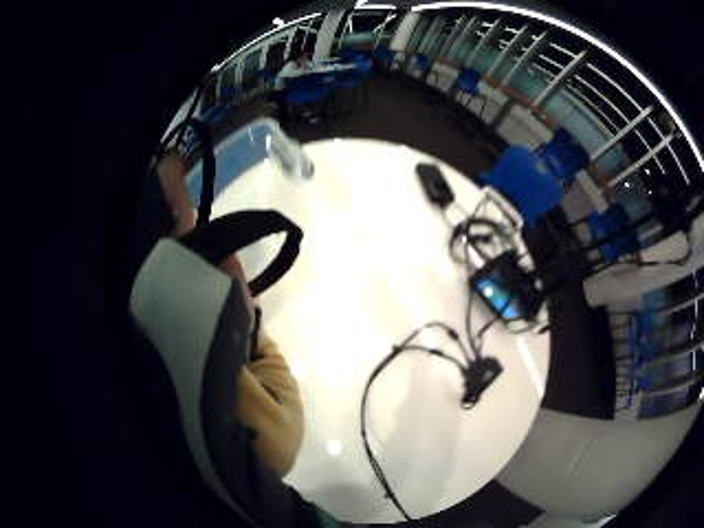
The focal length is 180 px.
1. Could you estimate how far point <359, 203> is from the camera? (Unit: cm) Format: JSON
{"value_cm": 39.1}
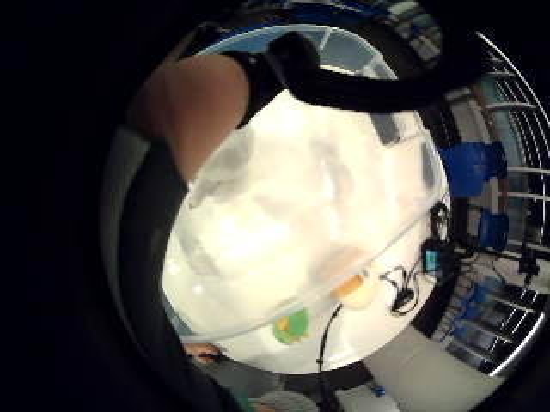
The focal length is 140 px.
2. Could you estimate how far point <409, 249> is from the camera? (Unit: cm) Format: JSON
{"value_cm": 37.6}
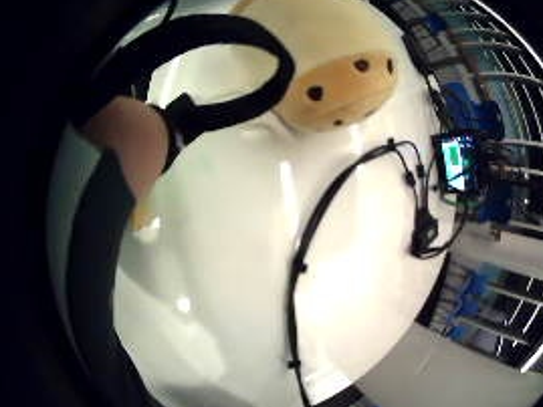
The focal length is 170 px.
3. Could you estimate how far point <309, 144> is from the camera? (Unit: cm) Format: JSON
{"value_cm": 15.0}
